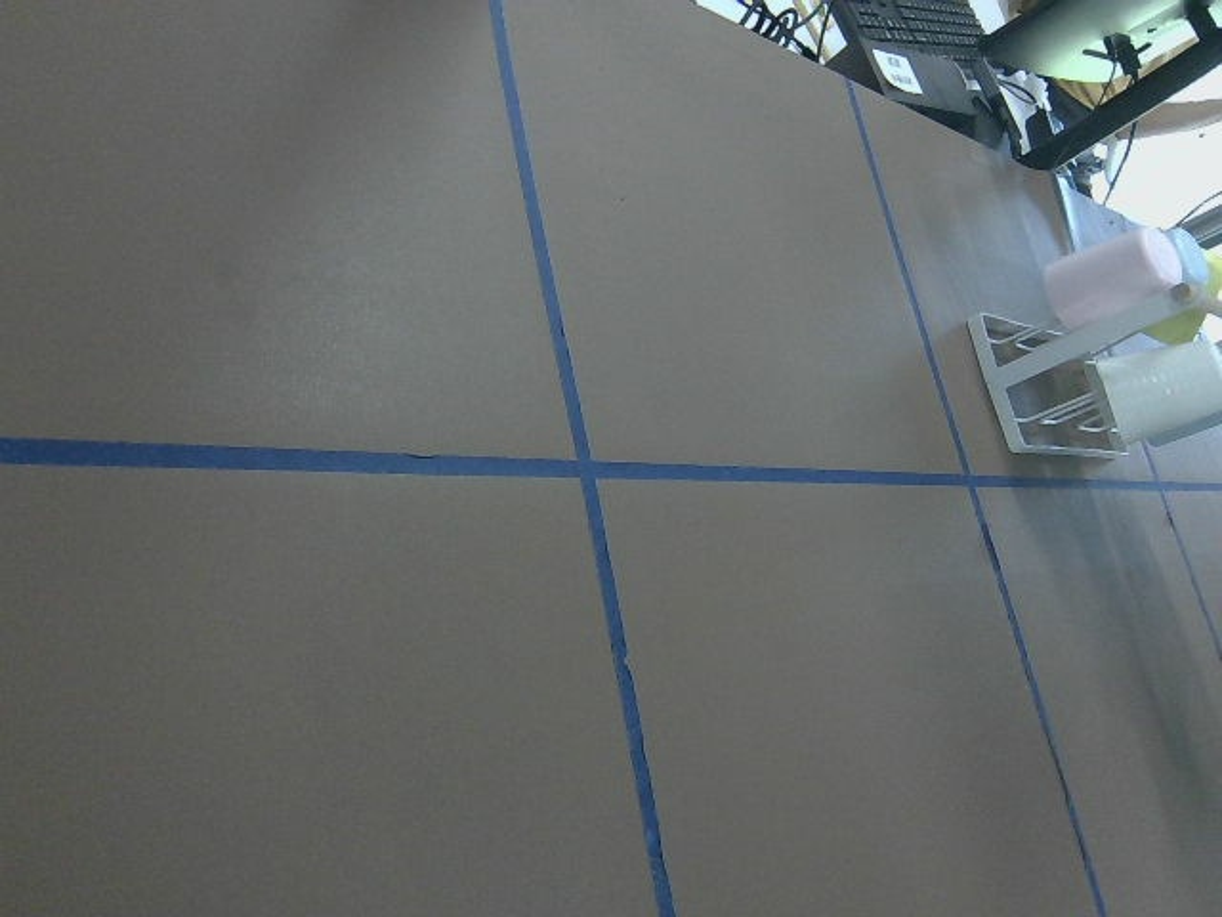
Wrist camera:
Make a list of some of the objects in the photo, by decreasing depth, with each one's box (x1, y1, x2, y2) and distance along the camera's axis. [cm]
white dish rack: [968, 285, 1201, 458]; 86.6 cm
white cup: [1096, 340, 1222, 443]; 75.7 cm

